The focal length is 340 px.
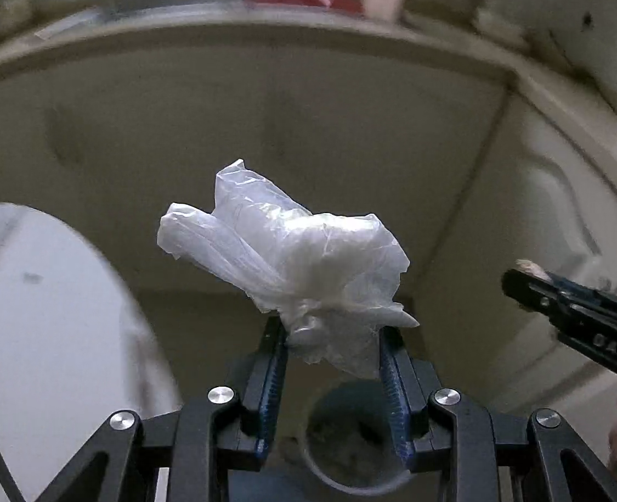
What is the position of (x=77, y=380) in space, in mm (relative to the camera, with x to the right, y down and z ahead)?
(-145, 81, 171)

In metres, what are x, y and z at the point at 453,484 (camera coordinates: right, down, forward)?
(0.025, 0.043, 0.049)

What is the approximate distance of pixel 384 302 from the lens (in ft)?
0.373

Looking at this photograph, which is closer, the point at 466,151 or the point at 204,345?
the point at 466,151

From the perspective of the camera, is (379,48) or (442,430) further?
(379,48)

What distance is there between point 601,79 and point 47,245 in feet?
3.865

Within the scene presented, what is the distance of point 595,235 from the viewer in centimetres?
41.4

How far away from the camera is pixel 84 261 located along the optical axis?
22.9 centimetres

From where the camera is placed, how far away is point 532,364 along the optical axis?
0.566m

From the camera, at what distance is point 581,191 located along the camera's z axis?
1.432ft

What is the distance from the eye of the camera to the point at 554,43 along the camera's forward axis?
0.710 m

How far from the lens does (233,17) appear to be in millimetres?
441

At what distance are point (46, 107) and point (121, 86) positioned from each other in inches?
7.36

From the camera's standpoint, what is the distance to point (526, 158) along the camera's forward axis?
1.820 feet

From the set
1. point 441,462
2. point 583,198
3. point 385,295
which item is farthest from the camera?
point 583,198

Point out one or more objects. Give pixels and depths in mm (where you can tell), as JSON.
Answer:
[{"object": "white table", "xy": [17, 355]}, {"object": "cream cabinets", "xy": [231, 124], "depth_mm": 580}, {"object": "crumpled plastic bag", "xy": [297, 256], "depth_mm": 109}]

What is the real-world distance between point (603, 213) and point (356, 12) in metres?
0.583

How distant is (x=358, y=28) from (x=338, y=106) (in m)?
0.144
